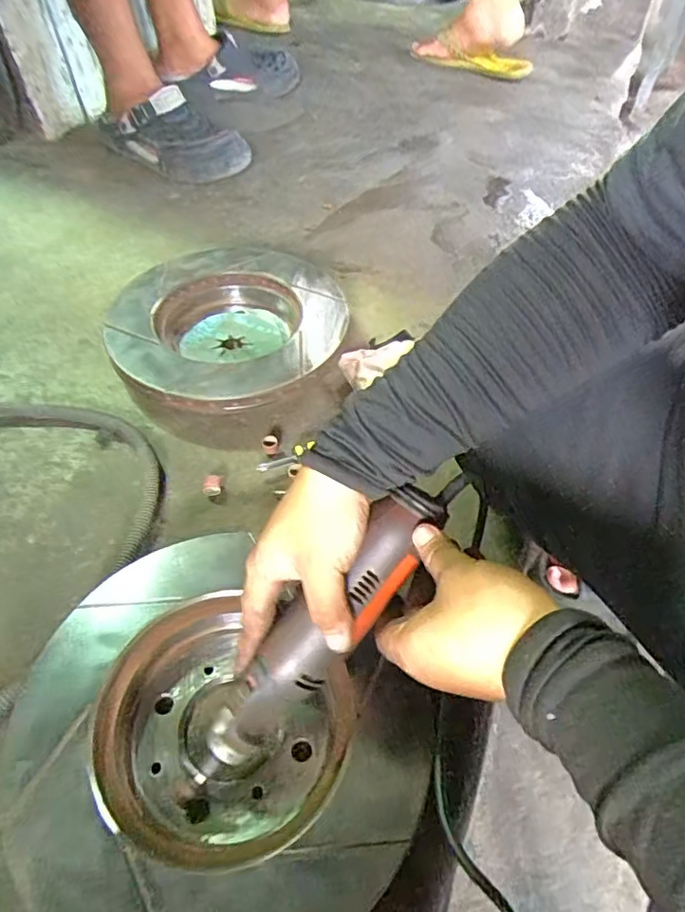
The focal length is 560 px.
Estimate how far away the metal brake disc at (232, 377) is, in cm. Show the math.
Edges: (103, 329), (348, 329)
Actual size ≈ 26.9 cm
Size in the image = 348 - 103 = 245 px
Depth = focal length · actual size / size in the image = 560 · 26.9 / 245 = 61.5 cm
